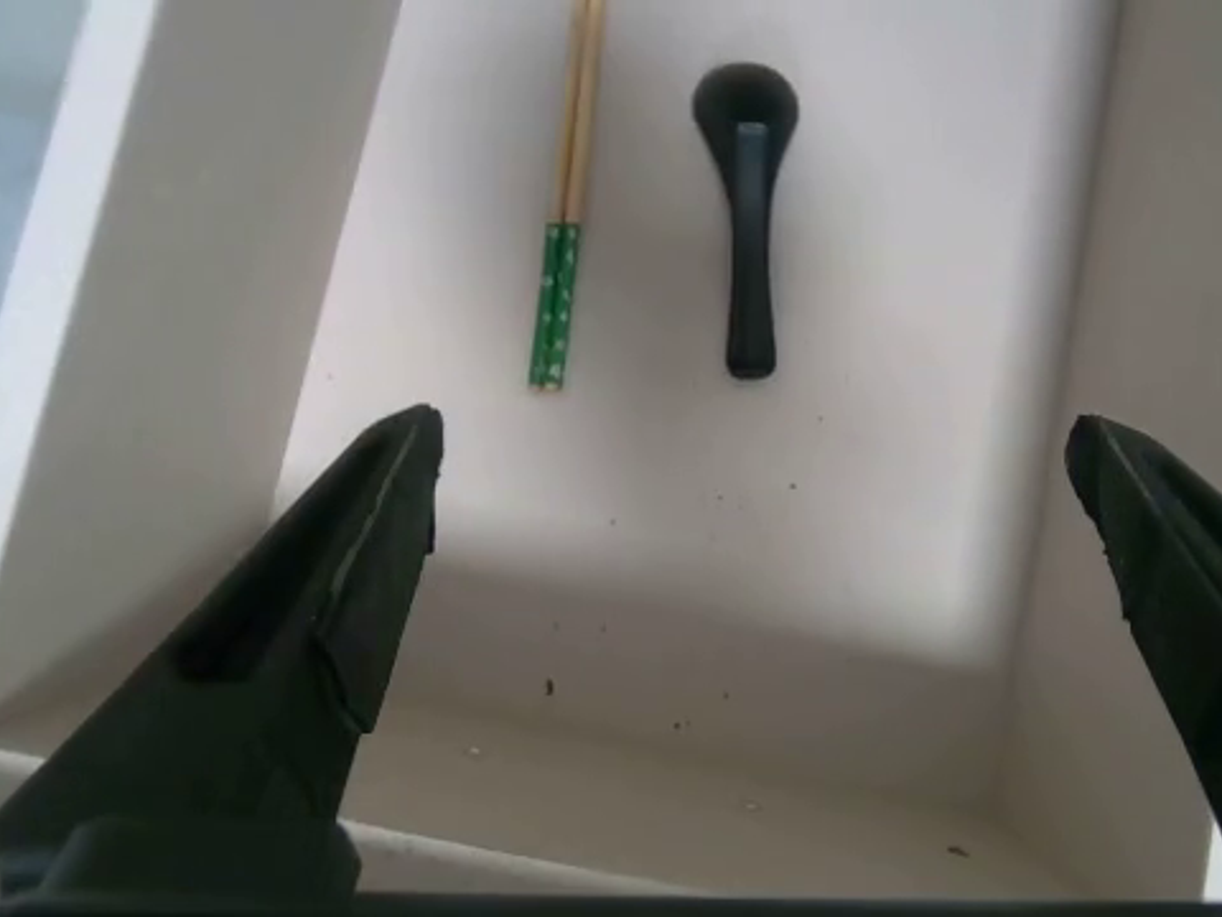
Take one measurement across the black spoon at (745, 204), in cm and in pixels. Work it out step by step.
Actual size ≈ 13.8 cm
Edge pixels: (745, 64), (745, 378)
Size in pixels = 378 - 64 = 314 px
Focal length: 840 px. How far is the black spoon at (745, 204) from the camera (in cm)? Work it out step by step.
Depth = focal length · actual size / size in pixels = 840 · 13.8 / 314 = 36.9 cm
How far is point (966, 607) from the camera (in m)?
0.359
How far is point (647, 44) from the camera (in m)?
0.372
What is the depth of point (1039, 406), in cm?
37.5
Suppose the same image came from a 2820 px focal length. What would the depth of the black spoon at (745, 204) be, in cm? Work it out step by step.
Depth = focal length · actual size / size in pixels = 2820 · 13.8 / 314 = 123.9 cm
